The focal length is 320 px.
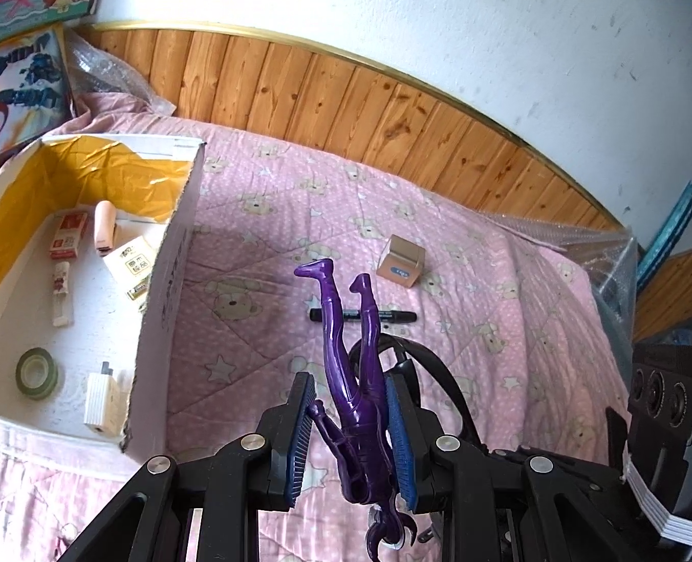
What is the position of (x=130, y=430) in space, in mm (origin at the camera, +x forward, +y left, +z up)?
(101, 96, -65)

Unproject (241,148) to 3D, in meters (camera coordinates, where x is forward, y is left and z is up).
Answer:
(0.572, 0.213, 0.275)

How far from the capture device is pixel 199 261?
1.101 ft

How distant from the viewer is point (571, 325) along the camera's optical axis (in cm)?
55.1

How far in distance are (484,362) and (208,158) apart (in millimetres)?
566

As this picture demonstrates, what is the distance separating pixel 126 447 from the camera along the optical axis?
0.309ft

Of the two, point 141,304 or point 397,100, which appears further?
point 397,100

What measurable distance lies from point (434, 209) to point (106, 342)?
0.656 m

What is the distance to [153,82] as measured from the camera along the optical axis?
54.0cm

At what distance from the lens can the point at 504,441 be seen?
296 mm

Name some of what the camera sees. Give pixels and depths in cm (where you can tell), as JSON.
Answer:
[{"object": "red-and-white packet", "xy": [66, 236]}, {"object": "pale pink tube", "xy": [104, 225], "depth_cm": 26.9}, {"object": "white adapter block", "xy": [102, 402], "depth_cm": 16.5}, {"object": "purple figurine", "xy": [359, 397], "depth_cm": 10.9}, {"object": "pink quilt", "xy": [259, 279], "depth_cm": 35.0}, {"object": "green tape roll", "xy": [37, 374]}]

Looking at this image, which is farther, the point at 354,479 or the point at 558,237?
the point at 558,237

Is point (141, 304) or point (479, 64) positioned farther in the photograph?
point (479, 64)

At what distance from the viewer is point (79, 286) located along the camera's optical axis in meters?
0.243

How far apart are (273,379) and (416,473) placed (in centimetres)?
23.0

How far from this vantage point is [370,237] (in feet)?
1.620

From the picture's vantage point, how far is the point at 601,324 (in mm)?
614

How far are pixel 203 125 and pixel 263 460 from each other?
73.5cm
